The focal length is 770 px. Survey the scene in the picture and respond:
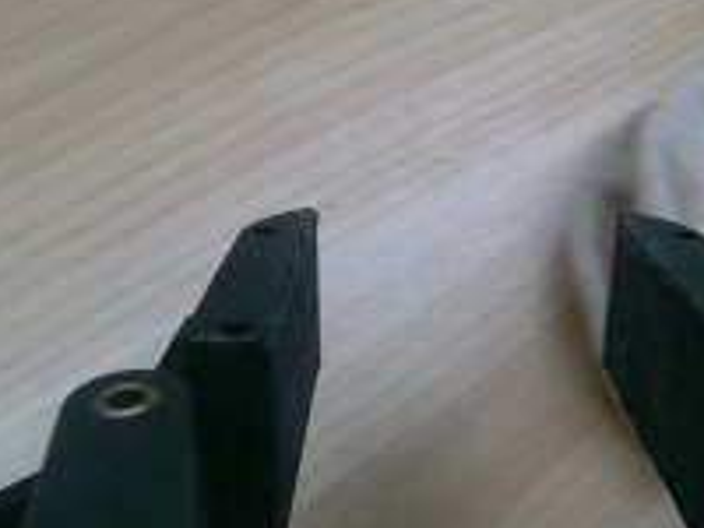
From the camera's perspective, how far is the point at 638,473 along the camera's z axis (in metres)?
0.138

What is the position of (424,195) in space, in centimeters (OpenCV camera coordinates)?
(1.6, -1.5, 16.6)

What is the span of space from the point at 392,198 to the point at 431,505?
6.4cm

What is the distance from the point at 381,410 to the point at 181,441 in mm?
81

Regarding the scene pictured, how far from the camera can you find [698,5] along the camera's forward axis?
0.652 feet

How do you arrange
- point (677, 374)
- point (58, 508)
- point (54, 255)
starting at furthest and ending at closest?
point (54, 255)
point (677, 374)
point (58, 508)

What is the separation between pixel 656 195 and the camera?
0.160m

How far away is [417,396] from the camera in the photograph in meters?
0.144

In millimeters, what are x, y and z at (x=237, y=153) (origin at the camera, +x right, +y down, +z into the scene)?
(-25, -25, 170)

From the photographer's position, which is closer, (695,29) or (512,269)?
(512,269)

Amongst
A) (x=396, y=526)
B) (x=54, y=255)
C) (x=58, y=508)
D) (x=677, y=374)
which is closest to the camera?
(x=58, y=508)

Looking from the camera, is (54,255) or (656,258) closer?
(656,258)

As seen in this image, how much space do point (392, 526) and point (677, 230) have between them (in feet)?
0.233

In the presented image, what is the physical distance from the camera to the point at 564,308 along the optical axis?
15.4 centimetres

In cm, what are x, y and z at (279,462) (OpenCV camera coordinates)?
(-0.7, 2.0, 7.9)

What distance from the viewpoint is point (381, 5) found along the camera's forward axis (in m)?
0.194

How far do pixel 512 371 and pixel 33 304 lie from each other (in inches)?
3.67

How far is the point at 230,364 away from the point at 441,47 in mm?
134

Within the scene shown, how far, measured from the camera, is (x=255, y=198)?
164 mm

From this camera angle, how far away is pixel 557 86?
0.599 ft

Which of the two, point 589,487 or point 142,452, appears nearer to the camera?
point 142,452

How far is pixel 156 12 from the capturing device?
0.624 ft

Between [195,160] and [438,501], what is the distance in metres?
0.088
